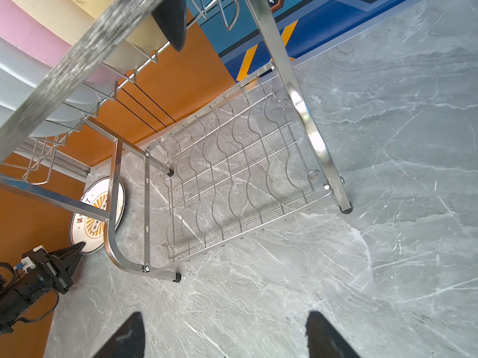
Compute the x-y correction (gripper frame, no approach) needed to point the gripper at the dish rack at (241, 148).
Right: 3.8 centimetres, then down: 6.1 centimetres.
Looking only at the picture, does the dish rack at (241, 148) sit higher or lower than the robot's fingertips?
Higher.
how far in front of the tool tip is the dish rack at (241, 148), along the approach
39.8 centimetres.
